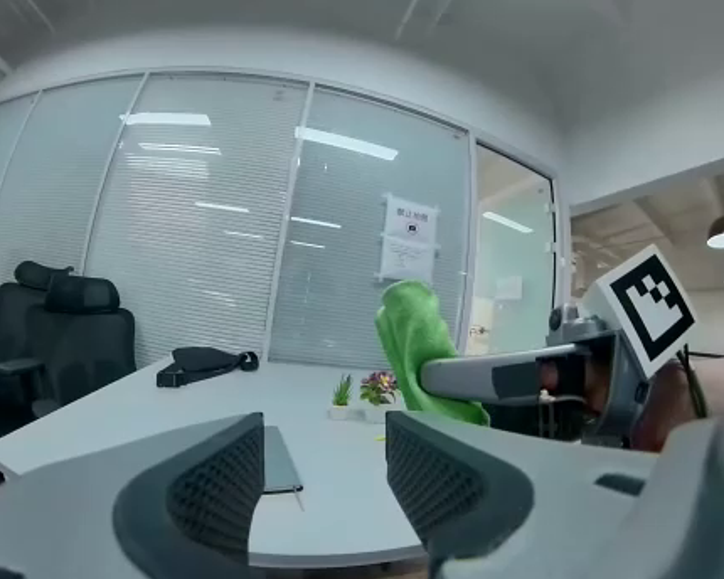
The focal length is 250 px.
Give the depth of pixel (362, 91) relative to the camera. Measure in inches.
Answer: Roughly 51.6 inches from the viewpoint.
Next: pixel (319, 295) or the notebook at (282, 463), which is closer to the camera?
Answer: Pretty sure it's the notebook at (282, 463).
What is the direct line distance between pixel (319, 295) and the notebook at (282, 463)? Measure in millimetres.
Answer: My estimate is 908 millimetres.
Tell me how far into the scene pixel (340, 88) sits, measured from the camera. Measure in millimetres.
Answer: Somewhere near 1286 millimetres.
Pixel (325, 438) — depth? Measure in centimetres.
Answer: The camera is 55.4 centimetres from pixel (325, 438).
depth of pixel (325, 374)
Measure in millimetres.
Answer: Looks like 1111 millimetres.
